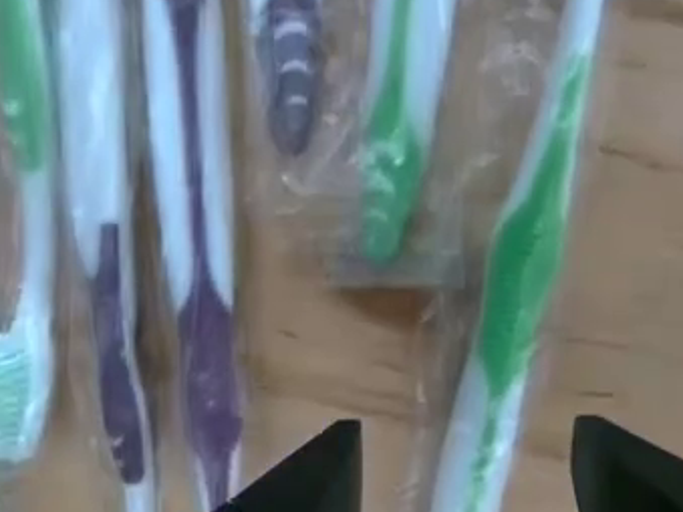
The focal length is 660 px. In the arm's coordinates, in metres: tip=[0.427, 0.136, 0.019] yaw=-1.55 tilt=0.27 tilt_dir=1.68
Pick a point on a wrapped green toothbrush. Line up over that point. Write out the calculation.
Wrapped green toothbrush: pixel (494, 349)
Spot straight below the gripper: (495, 394)
Error right in the picture ≈ 0.000 m
Error up in the picture ≈ 0.009 m
Picture right, in the arm's axes = (cos(yaw), sin(yaw)) = (cos(-1.55), sin(-1.55)) = (0.021, -1.000)
Picture up, in the arm's axes = (-sin(yaw), cos(yaw)) = (1.000, 0.021)
Move = error right × picture right + error up × picture up = 0.000 × (0.021, -1.000) + 0.009 × (1.000, 0.021) = (0.009, 0.000) m
Goal = tip + move = (0.427, 0.136) + (0.009, 0.000) = (0.436, 0.136) m
Distance to move = √(0.009² + 0.000²) = 0.009 m
Lined up before the move (within 0.02 m)? 0.009 < 0.02, so yes
